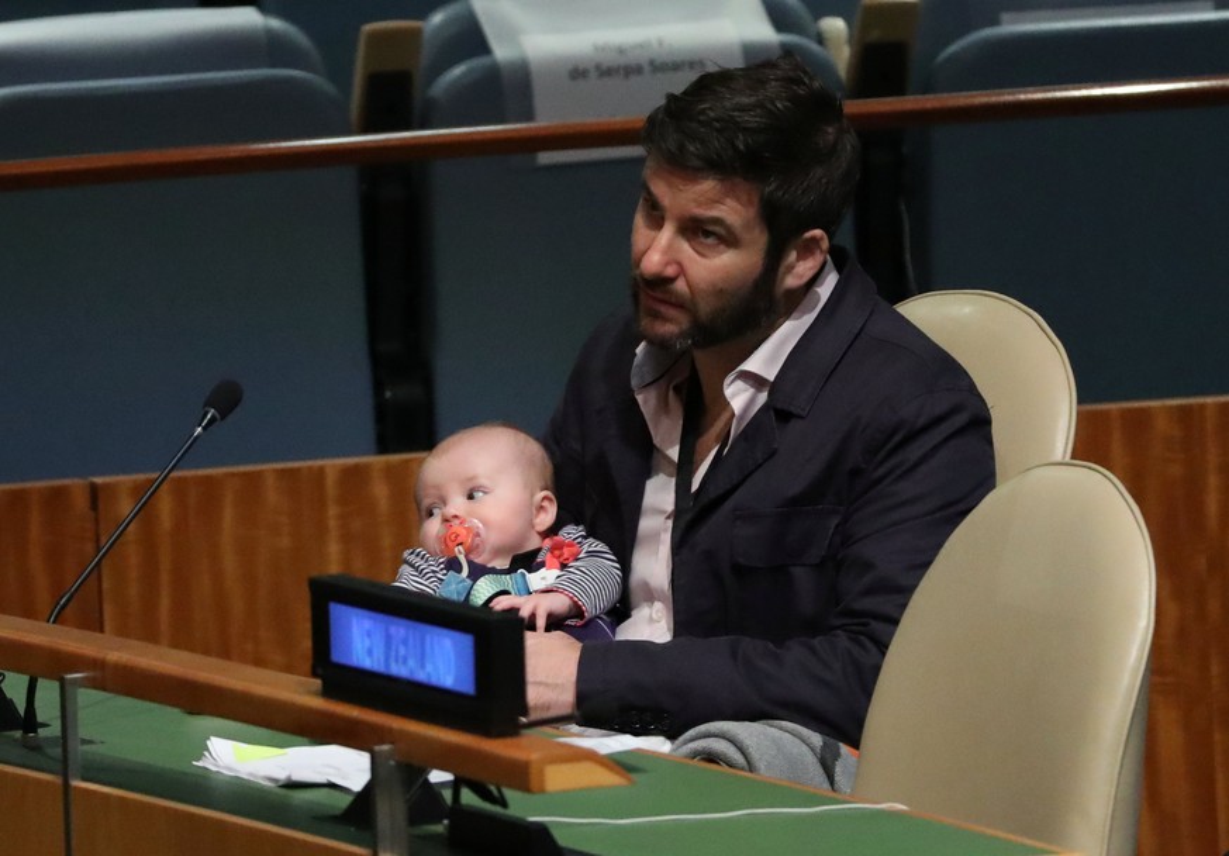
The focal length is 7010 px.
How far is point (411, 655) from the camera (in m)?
5.744
